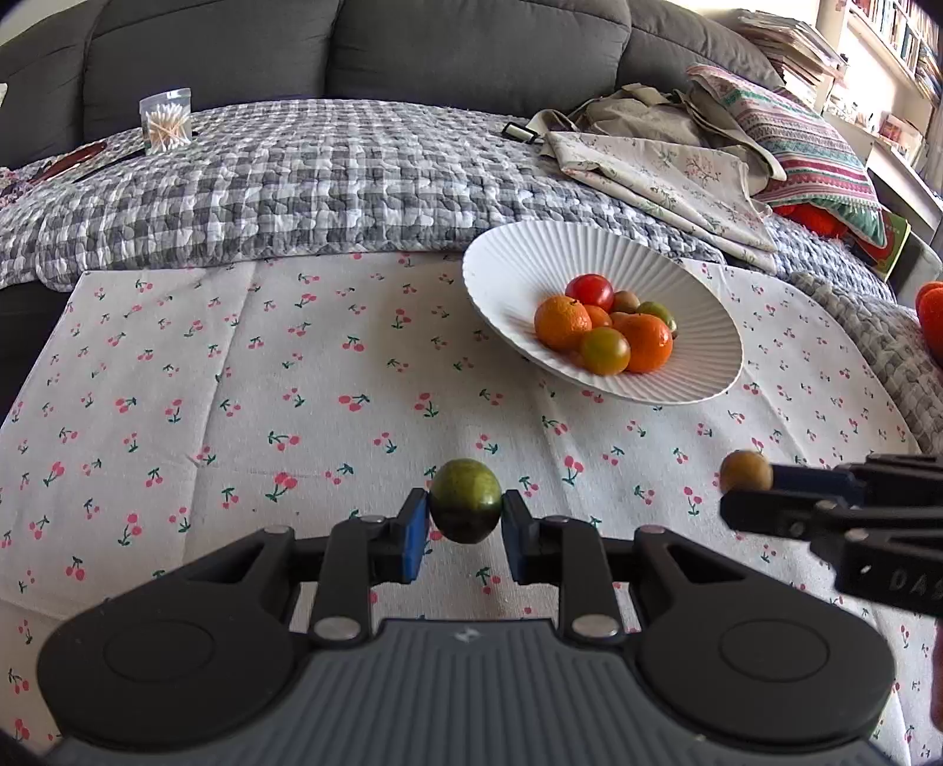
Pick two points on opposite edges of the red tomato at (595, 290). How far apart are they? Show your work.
Actual size ≈ 3.4 cm
Opposite edges: (569, 282), (612, 296)
Apparent size = √((612 - 569)² + (296 - 282)²) = 45 px
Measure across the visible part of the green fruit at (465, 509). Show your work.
Actual size ≈ 3.0 cm
Opposite edges: (465, 458), (465, 543)
Apparent size = 543 - 458 = 85 px
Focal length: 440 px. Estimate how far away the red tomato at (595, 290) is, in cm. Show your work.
Depth = focal length × actual size / apparent size = 440 × 3.4 / 45 = 33.2 cm
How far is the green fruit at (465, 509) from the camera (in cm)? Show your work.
Depth = focal length × actual size / apparent size = 440 × 3.0 / 85 = 15.5 cm
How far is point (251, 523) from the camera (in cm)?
18.7
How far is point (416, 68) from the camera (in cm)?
64.0
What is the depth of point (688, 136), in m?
0.554
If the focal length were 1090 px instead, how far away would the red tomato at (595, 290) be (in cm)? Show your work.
Depth = focal length × actual size / apparent size = 1090 × 3.4 / 45 = 82.4 cm
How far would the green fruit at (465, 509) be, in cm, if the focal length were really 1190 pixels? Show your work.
Depth = focal length × actual size / apparent size = 1190 × 3.0 / 85 = 42.0 cm
